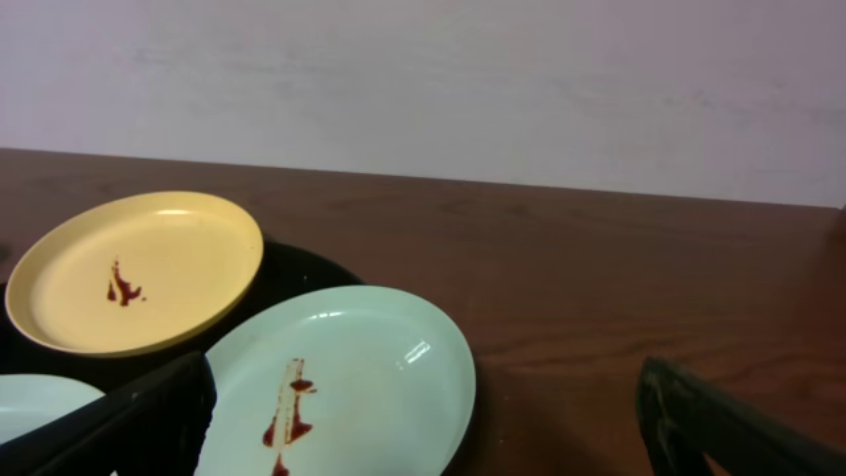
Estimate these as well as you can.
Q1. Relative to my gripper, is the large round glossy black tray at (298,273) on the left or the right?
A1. left

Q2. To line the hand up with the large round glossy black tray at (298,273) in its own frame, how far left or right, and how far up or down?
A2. left 11.2 centimeters, down 12.2 centimeters

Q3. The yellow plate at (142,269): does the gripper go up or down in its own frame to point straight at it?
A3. down

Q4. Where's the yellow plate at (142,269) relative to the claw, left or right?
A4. left

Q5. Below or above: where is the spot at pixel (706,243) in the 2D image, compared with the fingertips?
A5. above

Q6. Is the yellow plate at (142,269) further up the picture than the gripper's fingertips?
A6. yes

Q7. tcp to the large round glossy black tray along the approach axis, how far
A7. 27.0 centimeters

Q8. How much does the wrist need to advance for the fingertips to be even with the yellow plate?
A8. 24.6 centimeters

